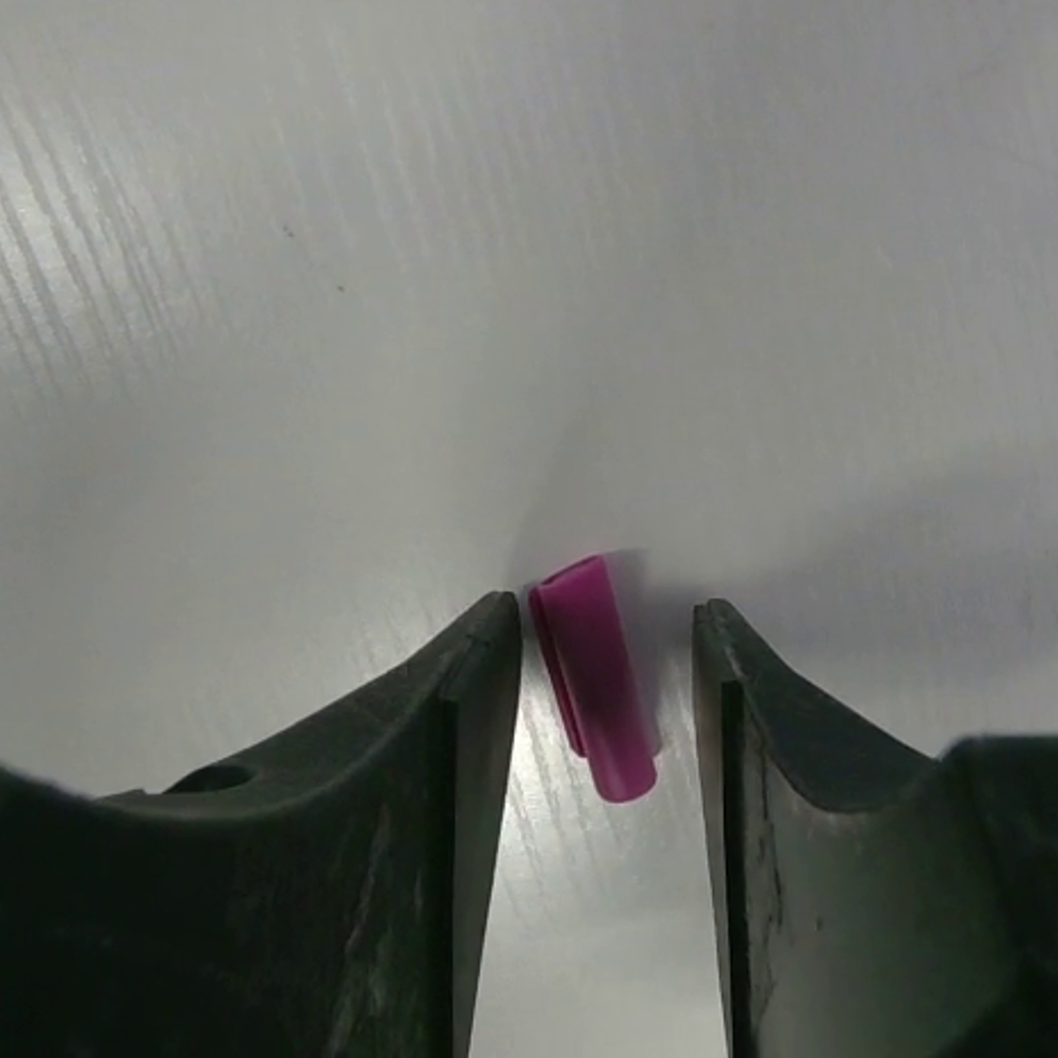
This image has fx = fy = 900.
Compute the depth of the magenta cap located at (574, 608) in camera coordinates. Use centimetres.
14.4
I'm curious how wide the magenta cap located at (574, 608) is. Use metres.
0.014
